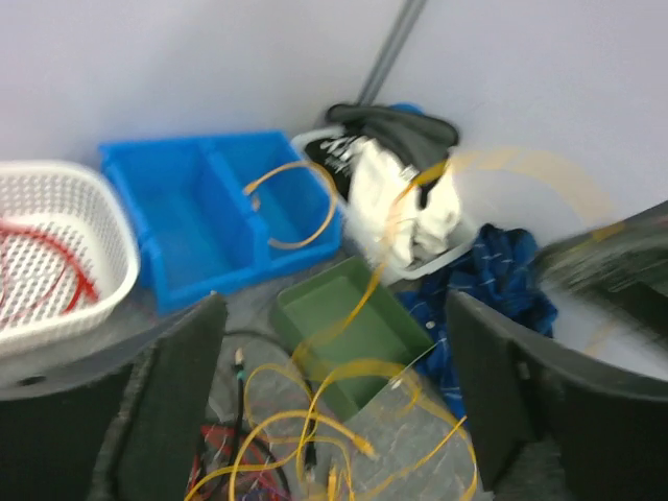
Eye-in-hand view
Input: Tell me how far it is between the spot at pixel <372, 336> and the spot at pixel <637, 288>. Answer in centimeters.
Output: Roughly 54.8cm.
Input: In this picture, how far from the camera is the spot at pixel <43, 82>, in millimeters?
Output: Roughly 483mm.
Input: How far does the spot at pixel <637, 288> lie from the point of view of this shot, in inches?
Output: Roughly 6.0in.
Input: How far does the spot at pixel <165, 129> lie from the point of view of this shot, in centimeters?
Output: Roughly 64.2cm.
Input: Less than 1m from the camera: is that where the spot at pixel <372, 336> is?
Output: Yes.
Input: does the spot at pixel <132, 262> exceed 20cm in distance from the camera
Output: Yes.
